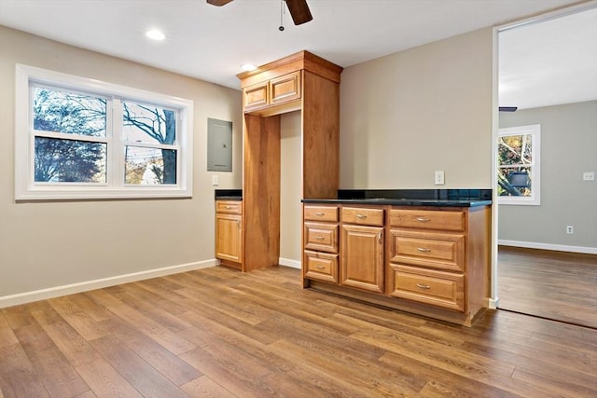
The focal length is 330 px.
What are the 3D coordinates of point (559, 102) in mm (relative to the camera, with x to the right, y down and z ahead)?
(3955, -1471, 5027)

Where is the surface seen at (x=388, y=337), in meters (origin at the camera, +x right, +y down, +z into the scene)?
(0.58, 0.89, 2.12)

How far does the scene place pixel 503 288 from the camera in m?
3.18

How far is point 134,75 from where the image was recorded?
11.4 ft

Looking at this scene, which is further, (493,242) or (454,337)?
(493,242)

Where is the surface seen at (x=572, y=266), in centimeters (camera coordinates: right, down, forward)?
(339, 83, 411)

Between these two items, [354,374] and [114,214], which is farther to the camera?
[114,214]

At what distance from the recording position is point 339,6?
2.39 meters

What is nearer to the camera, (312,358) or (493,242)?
(312,358)

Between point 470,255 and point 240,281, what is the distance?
221cm

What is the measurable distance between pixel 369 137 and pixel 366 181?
1.47 ft

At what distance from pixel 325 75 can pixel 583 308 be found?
10.0ft

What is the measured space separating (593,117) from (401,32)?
13.5 feet

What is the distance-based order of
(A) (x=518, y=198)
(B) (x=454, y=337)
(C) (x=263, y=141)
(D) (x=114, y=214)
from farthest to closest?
1. (A) (x=518, y=198)
2. (C) (x=263, y=141)
3. (D) (x=114, y=214)
4. (B) (x=454, y=337)

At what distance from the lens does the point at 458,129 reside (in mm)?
2822

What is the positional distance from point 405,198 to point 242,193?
181cm

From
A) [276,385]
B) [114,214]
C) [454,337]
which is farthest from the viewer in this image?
[114,214]

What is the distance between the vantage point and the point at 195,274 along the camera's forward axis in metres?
3.76

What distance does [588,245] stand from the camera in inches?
195

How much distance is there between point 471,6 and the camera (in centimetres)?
238

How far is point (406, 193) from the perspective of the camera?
3.12 metres

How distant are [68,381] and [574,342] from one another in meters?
2.88

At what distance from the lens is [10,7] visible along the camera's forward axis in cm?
242
